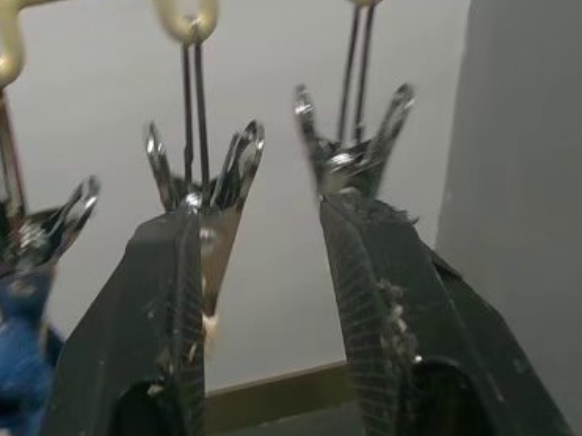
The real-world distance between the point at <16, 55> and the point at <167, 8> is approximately 5 centimetres.
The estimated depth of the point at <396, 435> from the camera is 7 centimetres.
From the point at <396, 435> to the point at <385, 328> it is 1 centimetre.
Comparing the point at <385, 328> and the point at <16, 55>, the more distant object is the point at <16, 55>.
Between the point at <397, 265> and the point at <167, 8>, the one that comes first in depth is the point at <397, 265>.
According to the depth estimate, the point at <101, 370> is 7 centimetres from the camera.
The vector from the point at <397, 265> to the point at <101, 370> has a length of 4 centimetres.
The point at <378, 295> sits 8 centimetres from the camera.
